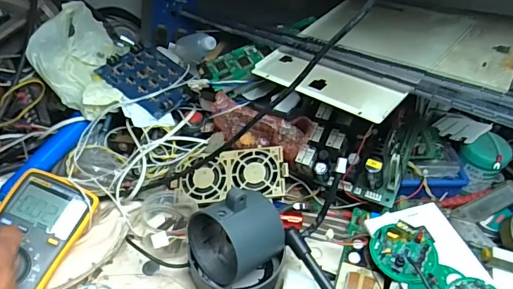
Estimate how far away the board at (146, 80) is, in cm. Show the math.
Endpoints: (112, 56), (180, 105)
True size ≈ 12.4 cm
Size in pixels = √((180 - 112)² + (105 - 56)²) = 84 px
Focal length ≈ 430 px
Depth = focal length · true size / size in pixels = 430 · 12.4 / 84 = 63.5 cm
